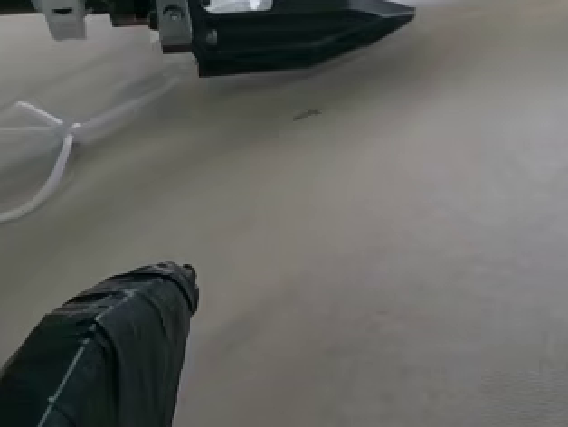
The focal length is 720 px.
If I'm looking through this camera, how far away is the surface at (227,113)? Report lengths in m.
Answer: 0.255 metres, roughly.
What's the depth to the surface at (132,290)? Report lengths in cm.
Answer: It's 8.9 centimetres away.
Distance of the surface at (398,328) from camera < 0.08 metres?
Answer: no
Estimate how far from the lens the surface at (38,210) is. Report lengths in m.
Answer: I'd estimate 0.240 metres.
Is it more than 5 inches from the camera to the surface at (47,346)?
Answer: no
